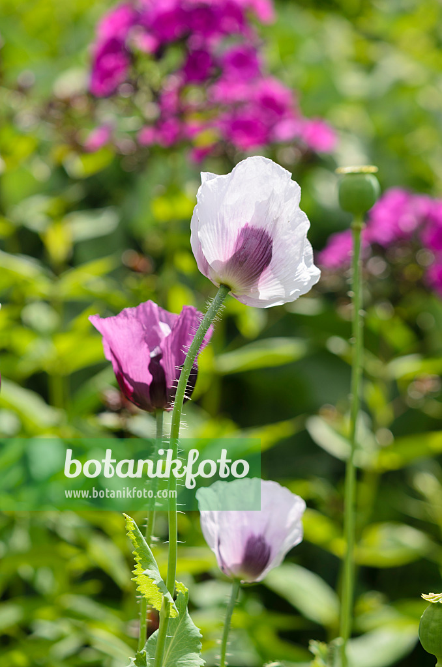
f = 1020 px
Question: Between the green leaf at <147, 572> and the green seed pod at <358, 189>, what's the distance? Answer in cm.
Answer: 35 cm.

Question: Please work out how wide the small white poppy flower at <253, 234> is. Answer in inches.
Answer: 3 in.

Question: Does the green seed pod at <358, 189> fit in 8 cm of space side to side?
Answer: Yes.

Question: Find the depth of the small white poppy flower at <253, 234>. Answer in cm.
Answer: 62 cm.

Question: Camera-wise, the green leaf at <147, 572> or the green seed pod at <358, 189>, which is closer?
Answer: The green leaf.

